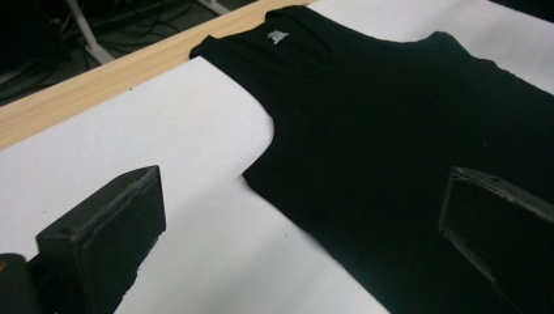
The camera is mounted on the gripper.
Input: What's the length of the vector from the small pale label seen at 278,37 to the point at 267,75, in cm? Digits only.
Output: 9.1
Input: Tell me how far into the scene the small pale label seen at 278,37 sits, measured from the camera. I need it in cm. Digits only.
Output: 41.3
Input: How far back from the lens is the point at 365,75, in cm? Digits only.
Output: 36.9
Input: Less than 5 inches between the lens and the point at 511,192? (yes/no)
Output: yes
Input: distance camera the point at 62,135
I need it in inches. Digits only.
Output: 11.3
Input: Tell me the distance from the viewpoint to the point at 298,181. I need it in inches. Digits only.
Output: 10.5
